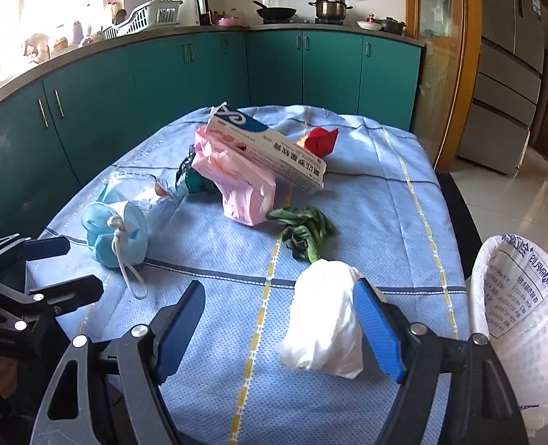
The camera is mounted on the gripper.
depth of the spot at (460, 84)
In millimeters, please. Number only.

688

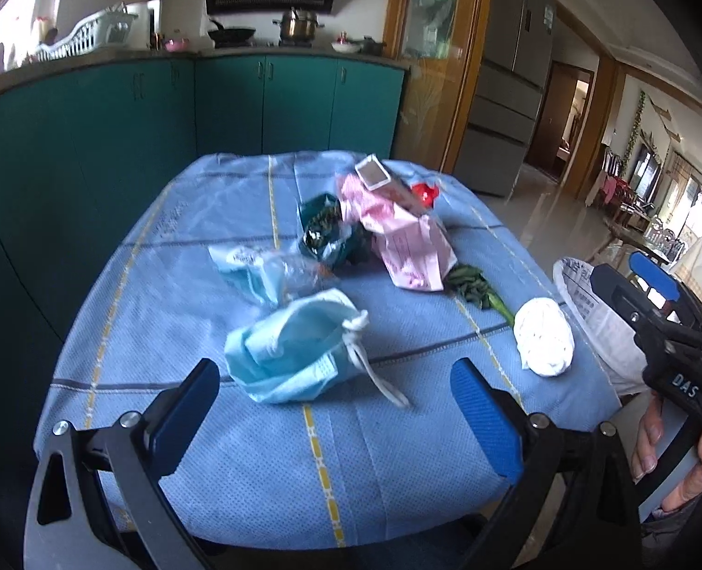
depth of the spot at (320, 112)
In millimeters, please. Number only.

1495

